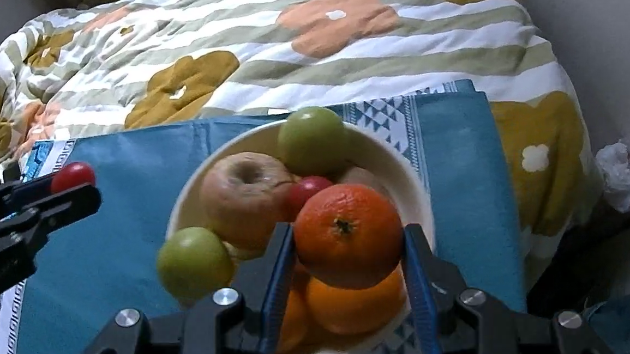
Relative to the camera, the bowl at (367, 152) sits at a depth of 27.0 centimeters.
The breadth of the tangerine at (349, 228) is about 3.6 centimeters.
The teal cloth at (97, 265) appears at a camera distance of 25.4 centimeters.
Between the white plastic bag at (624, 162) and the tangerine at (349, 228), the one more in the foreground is the tangerine.
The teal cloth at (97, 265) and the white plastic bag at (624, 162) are 89.0 centimeters apart.
